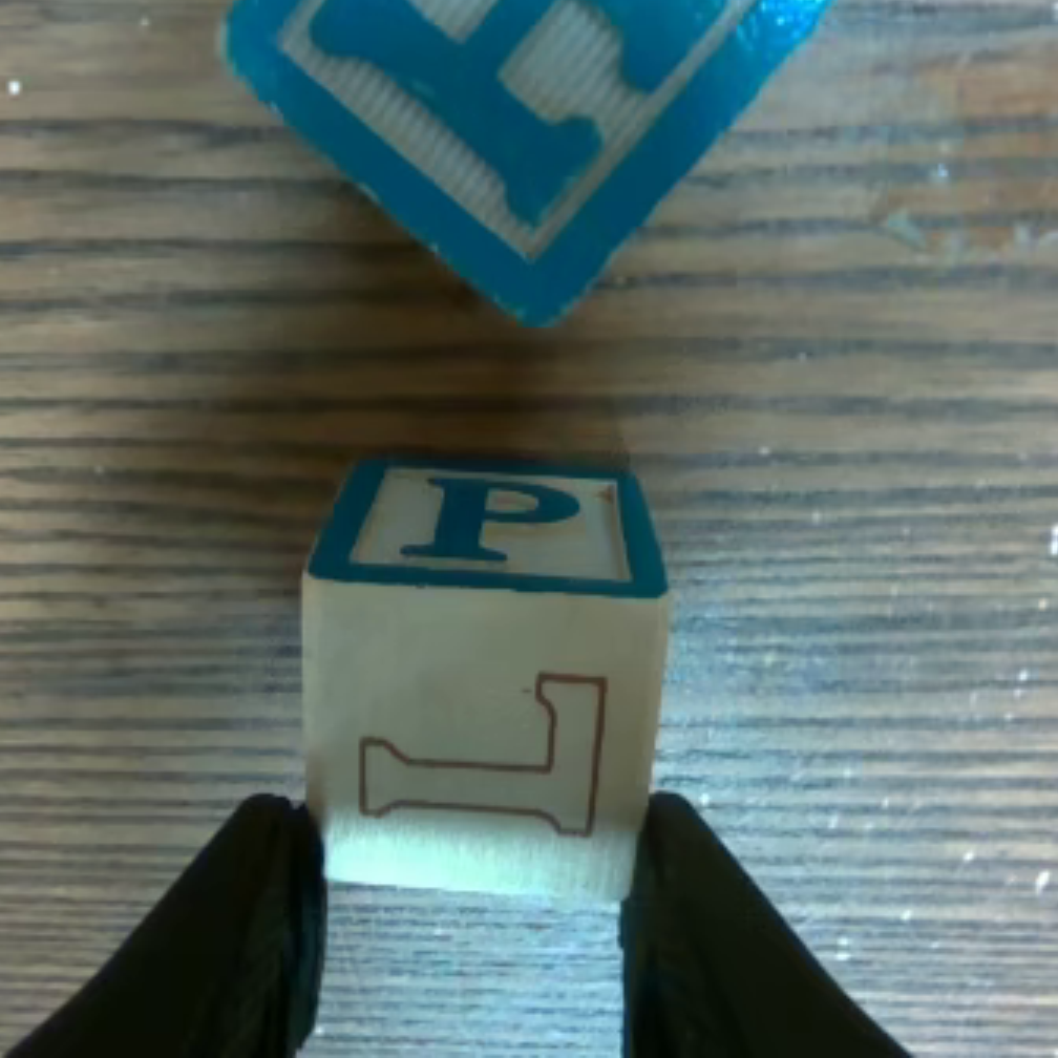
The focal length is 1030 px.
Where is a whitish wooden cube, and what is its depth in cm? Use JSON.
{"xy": [486, 602], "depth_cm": 8.1}
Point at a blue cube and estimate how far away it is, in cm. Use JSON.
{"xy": [514, 64], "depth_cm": 6.6}
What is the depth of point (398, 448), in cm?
10.8
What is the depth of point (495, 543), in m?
0.089
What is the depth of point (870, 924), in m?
0.125
